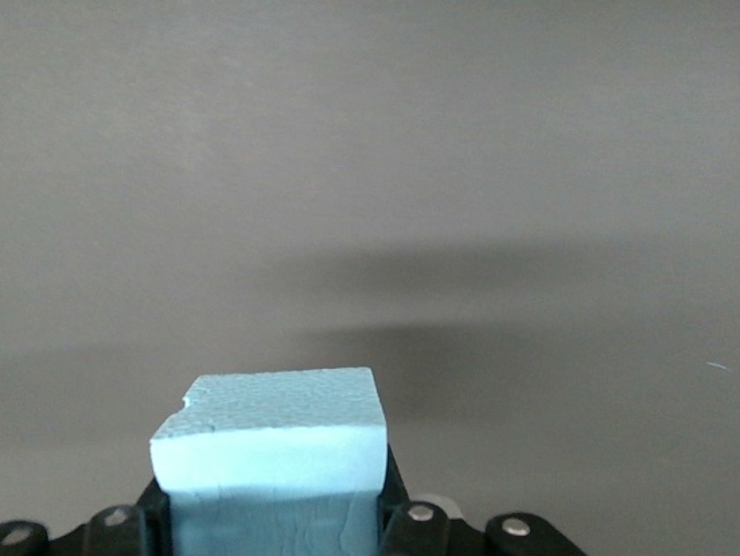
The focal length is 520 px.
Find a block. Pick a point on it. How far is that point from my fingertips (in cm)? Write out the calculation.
Where the fingertips would meet: at (283, 491), depth ≈ 16.4 cm
Block: at (268, 462), depth ≈ 12.2 cm
Forward = object depth − fingertip depth = 12.2 − 16.4 = -4.2 cm
Right of the fingertips ≈ -0.1 cm
Down from the fingertips ≈ -2.3 cm
Total distance = √(forward² + right² + down²) = √((-4.2)² + (-0.1)² + (-2.3)²) = 4.8 cm
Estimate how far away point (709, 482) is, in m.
0.377
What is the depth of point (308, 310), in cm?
34.8
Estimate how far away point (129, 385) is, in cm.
36.2
